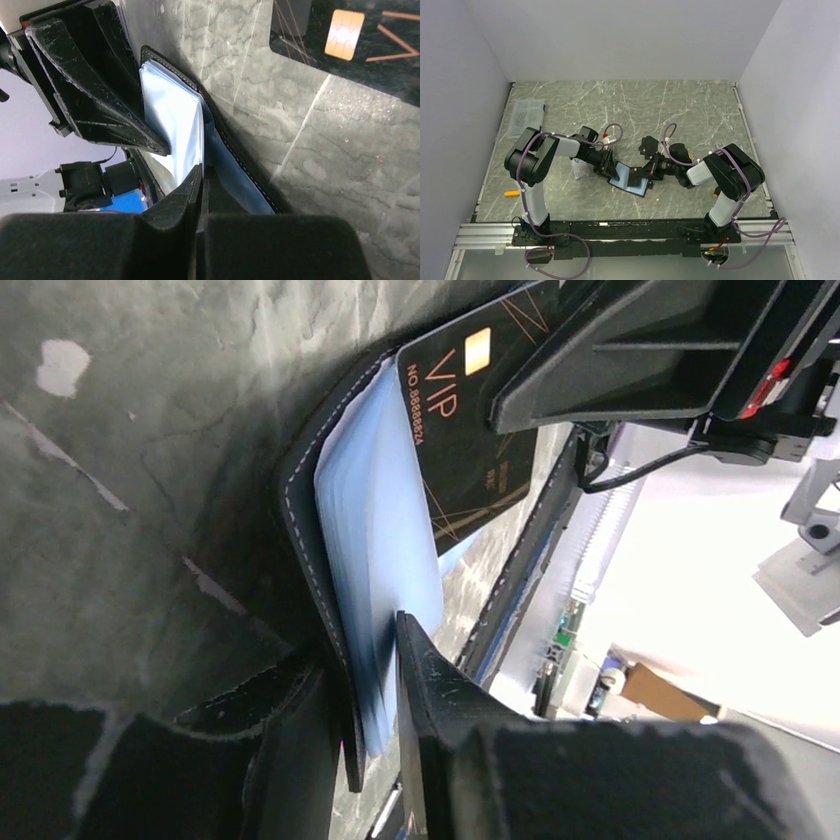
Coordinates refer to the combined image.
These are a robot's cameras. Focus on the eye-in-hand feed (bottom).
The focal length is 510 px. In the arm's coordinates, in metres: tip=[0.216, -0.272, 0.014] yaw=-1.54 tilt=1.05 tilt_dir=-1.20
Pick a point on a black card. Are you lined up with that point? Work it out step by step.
Black card: pixel (476, 420)
Where the gripper would land, going straight down: (345, 612)
Error right in the picture ≈ 0.049 m
Error up in the picture ≈ 0.049 m
Picture right, in the arm's axes = (cos(yaw), sin(yaw)) = (cos(-1.54), sin(-1.54)) = (0.031, -1.000)
Picture up, in the arm's axes = (-sin(yaw), cos(yaw)) = (1.000, 0.031)
Move = error right × picture right + error up × picture up = 0.049 × (0.031, -1.000) + 0.049 × (1.000, 0.031) = (0.051, -0.047) m
Target = tip + move = (0.216, -0.272) + (0.051, -0.047) = (0.267, -0.319) m
Distance to move = √(0.051² + (-0.047)²) = 0.069 m
Lined up (within 0.02 m)? 0.069 ≥ 0.02, so no
